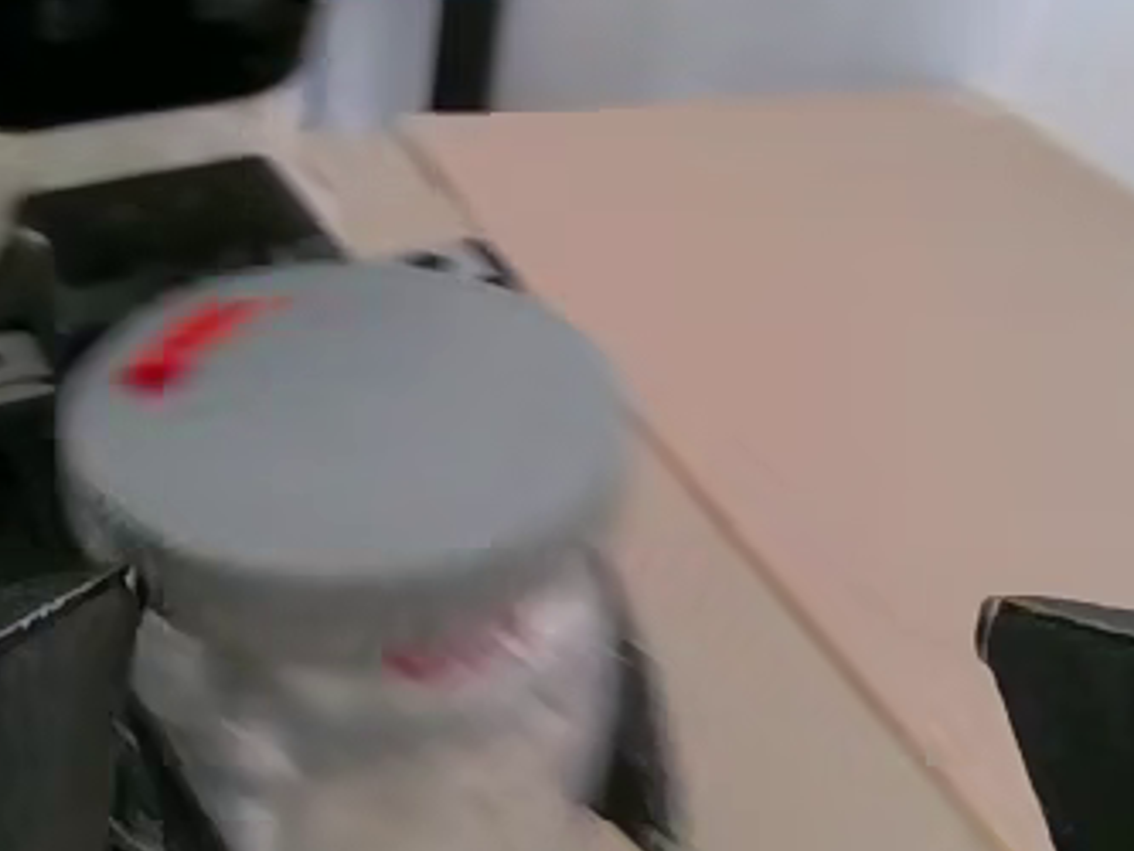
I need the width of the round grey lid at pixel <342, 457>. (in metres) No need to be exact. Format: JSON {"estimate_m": 0.05}
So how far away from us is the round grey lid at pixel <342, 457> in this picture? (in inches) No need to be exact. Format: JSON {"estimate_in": 4}
